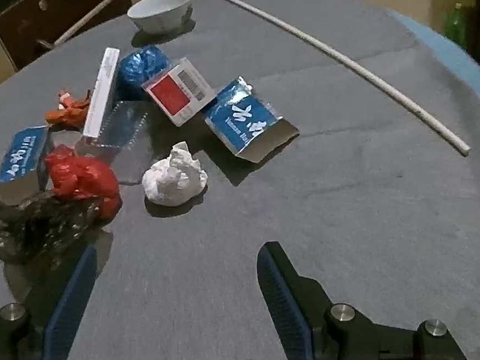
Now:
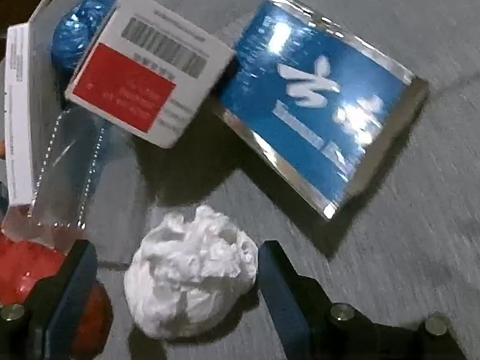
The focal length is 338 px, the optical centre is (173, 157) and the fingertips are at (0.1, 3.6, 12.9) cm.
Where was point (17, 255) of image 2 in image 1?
[81, 159]
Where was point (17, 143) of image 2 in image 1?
[98, 107]
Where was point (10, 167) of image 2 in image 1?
[89, 117]
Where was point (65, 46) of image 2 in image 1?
[130, 69]
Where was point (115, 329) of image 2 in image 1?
[121, 211]
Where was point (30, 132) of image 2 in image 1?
[105, 104]
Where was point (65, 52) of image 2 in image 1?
[129, 72]
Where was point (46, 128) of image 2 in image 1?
[110, 106]
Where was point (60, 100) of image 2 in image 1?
[122, 94]
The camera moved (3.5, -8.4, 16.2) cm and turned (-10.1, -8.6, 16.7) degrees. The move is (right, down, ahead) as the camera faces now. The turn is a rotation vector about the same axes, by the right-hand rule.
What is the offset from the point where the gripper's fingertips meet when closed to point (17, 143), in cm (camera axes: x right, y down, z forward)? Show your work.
In image 1: (98, 107)
Lens distortion: significant, but it mostly cancels in the depth
Without the rotation = (98, 107) rotated by (10.1, 8.6, -16.7) degrees = (128, 64)
Disparity in x = 128 - 17 = 111 px
Pixels from centre = 128 - 173 = -45 px
Depth = (focal length * move right - pixels from centre * move ahead) / disparity = (338 * 3.5 - (-45) * 16.2) / 111 = (1183 - (-729)) / 111 = 1912 / 111 = 17.2 cm
Right of the camera: about -8.6 cm
Down from the camera: about -0.8 cm
Offset = (right, down, depth) - fingertips = (-8.6, -0.8, 17.2) - (0.1, 3.6, 12.9) = (-8.7, -4.4, 4.3) cm
Would the fingertips close on that exact spot? no
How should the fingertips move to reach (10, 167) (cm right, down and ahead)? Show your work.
In image 1: (89, 117)
Lens distortion: too large to triangulate
Depth: about 16.5 cm
Right of the camera: about -8.7 cm
Down from the camera: about 0.5 cm
Offset = (right, down, depth) - fingertips = (-8.7, 0.5, 16.5) - (0.1, 3.6, 12.9) = (-8.8, -3.1, 3.6) cm
Would the fingertips close on that exact spot? no
